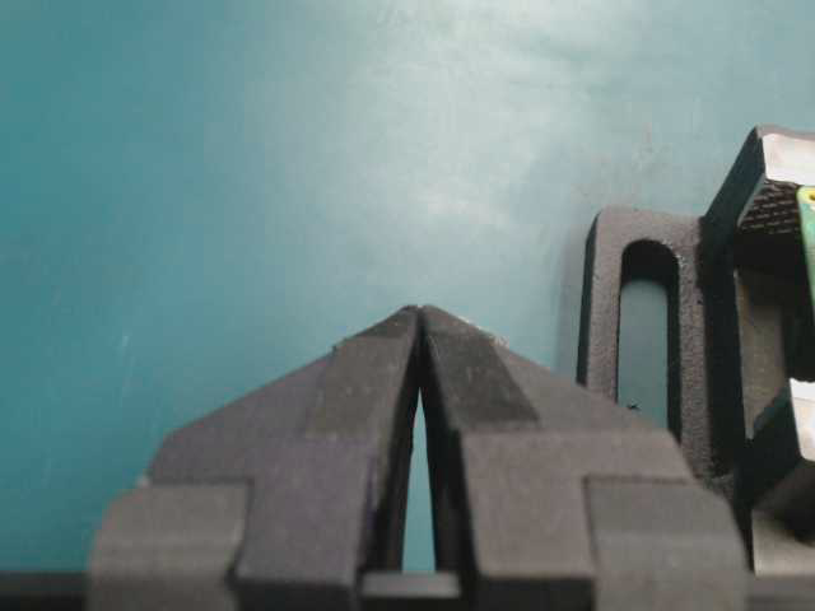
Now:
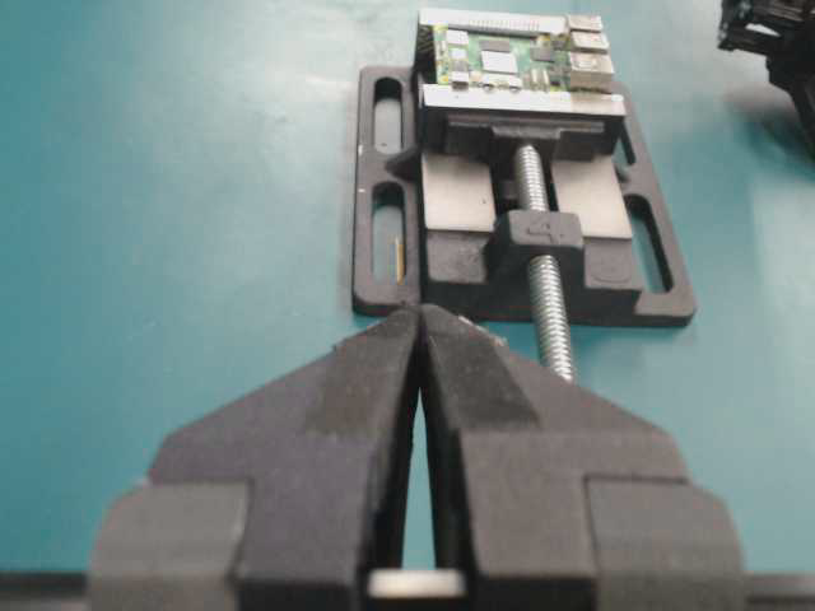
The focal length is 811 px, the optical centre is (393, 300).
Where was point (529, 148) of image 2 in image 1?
out of view
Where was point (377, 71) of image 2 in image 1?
[631, 225]
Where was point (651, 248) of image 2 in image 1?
out of view
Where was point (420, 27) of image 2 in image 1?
[762, 179]
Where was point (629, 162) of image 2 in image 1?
out of view
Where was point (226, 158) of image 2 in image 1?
hidden
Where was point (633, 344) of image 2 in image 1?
out of view
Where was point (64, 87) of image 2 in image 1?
[36, 197]
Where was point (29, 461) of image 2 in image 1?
out of view
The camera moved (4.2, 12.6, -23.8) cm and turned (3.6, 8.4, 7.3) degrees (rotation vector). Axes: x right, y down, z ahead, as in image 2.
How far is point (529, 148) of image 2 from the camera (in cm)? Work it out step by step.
Match in image 1: out of view, so can't triangulate
Depth: about 40.0 cm
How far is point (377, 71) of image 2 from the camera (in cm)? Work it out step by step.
Match in image 1: (631, 225)
Lens distortion: small
Corrected for the turn = (631, 225) rotated by (-3.6, -8.4, -7.3) degrees = (498, 256)
Parallax in y = 256 - 71 = 185 px
Pixels from centre = 256 - 300 = -44 px
Depth = (focal length * move down - pixels from centre * move ahead) / parallax = (811 * 12.6 - (-44) * (-23.8)) / 185 = (10218.6 - 1047.2) / 185 = 9171.4 / 185 = 49.6 cm
